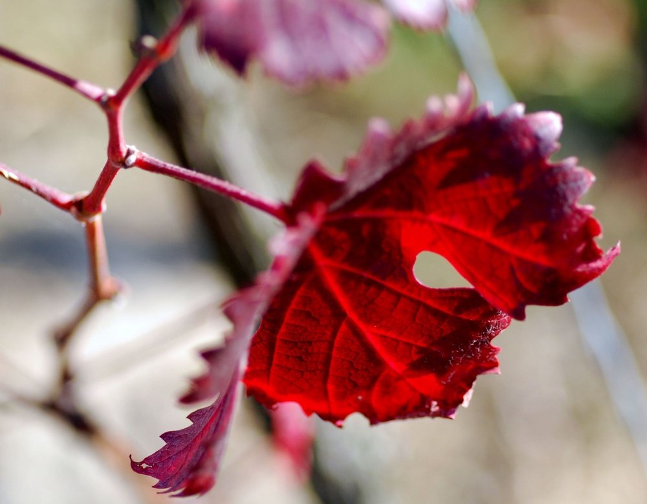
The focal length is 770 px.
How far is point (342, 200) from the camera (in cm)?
13.8
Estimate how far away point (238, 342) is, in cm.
11.1
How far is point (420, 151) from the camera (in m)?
0.133
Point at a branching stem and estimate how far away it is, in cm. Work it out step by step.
Position in the image: (212, 184)
Edge pixels: (136, 158), (286, 214)
Span in pixels = sqrt((286 - 136)^2 + (214 - 158)^2) = 160 px
Actual span: about 2.7 cm
Depth = focal length * actual span / span in pixels = 770 * 2.7 / 160 = 13.0 cm
